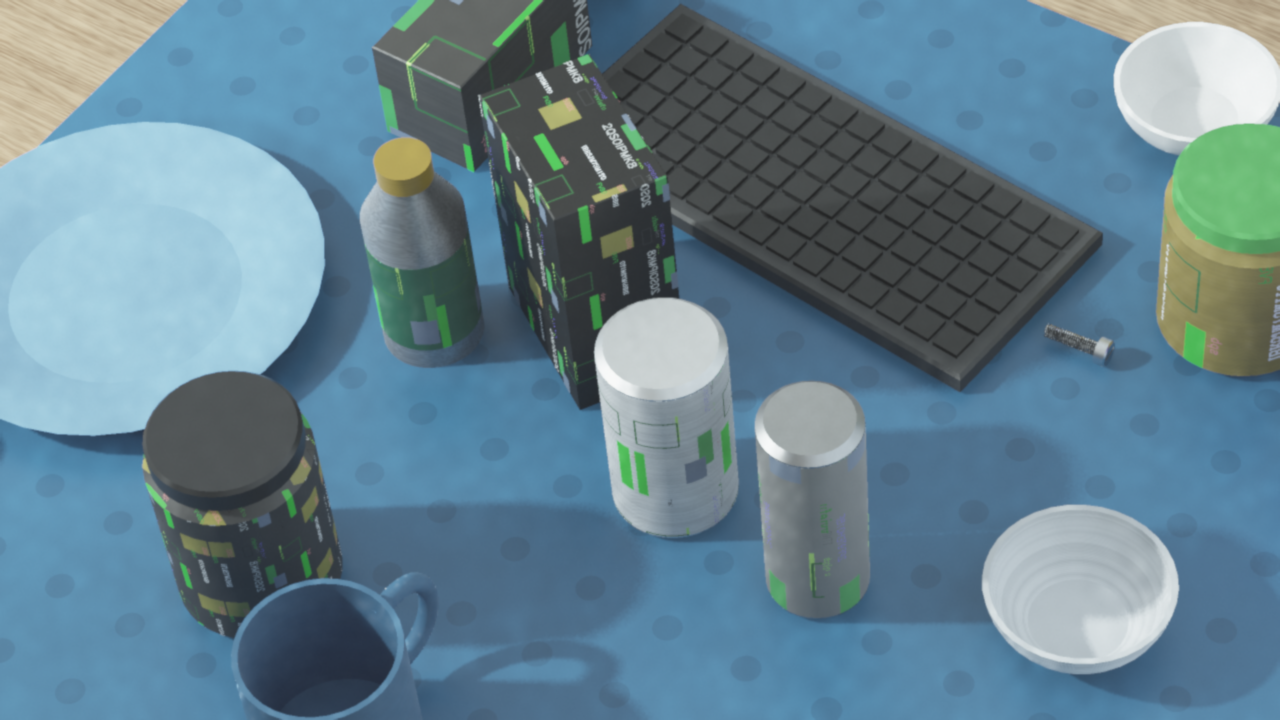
Please verify whether the lens is less than 4.7 meters from pixel (1050, 31).
[a] Yes [b] No
a
Compute the depth of the bowl at (1194, 83) in camera coordinates.
[a] 18.18 meters [b] 1.89 meters [c] 4.02 meters [d] 8.55 meters
b
What's the distance from my viewpoint to the plate at (145, 271)?
[a] 0.53 meters [b] 1.86 meters [c] 0.99 meters
b
From the camera, how far is pixel (53, 432)?
[a] 1.77 meters [b] 2.53 meters
a
Let me know the depth of the box at (576, 211).
[a] 1.66 meters [b] 1.18 meters
a
How far does pixel (846, 277) lie from the point of view of this shot?
[a] 0.18 meters [b] 0.39 meters [c] 0.84 meters [d] 1.80 meters
d
Let me check the distance from the bowl at (1194, 83) to the box at (576, 211).
[a] 0.42 meters [b] 0.75 meters
a
